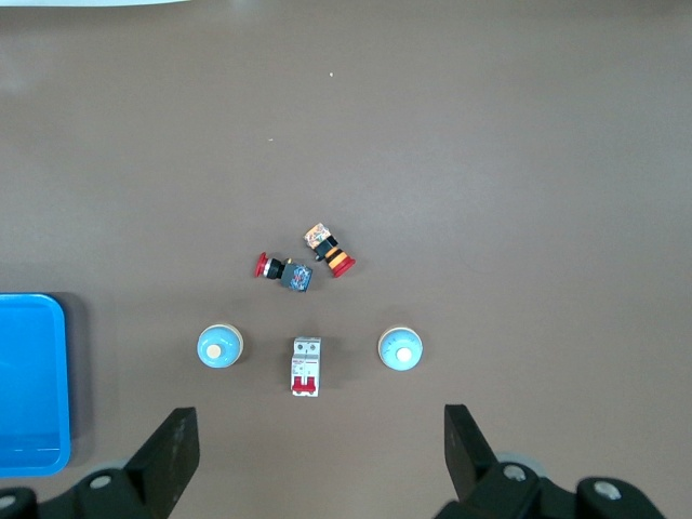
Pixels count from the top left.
How far do the fingertips need to slide left or right to match up with the white circuit breaker (cm)? Answer: The left/right displacement of the white circuit breaker relative to the tool tip is 4 cm to the left.
I need the approach-axis distance from the fingertips to the white circuit breaker. I need it in cm. Answer: The white circuit breaker lies ahead of the gripper tips, along the gripper axis, by 41 cm.
